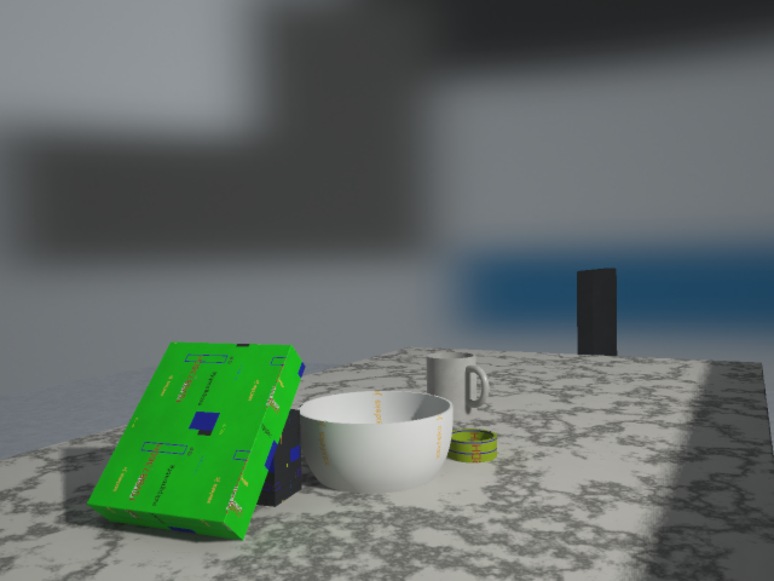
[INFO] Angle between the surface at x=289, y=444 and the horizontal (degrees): 90°
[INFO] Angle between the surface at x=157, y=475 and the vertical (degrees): 43°
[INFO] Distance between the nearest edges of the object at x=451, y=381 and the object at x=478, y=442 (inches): 5 inches
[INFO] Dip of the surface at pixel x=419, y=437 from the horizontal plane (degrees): 87°
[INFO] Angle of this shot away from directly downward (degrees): 88°
